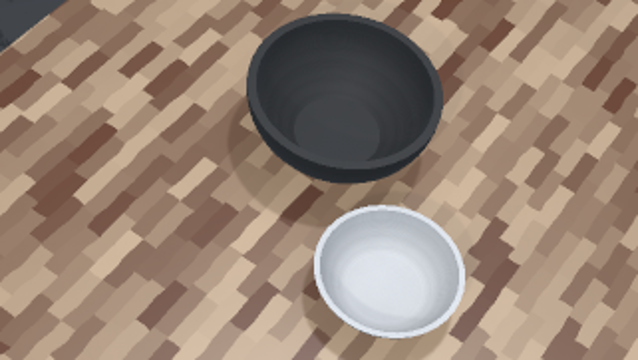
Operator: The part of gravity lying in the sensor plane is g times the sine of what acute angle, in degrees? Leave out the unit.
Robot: 36
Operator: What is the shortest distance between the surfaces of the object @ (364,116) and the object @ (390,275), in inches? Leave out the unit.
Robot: 0.5
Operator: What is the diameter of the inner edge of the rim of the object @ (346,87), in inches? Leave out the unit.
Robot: 3.7
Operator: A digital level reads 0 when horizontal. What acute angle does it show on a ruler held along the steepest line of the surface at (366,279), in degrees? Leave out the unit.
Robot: 0
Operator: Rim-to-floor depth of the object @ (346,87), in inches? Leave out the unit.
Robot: 1.5
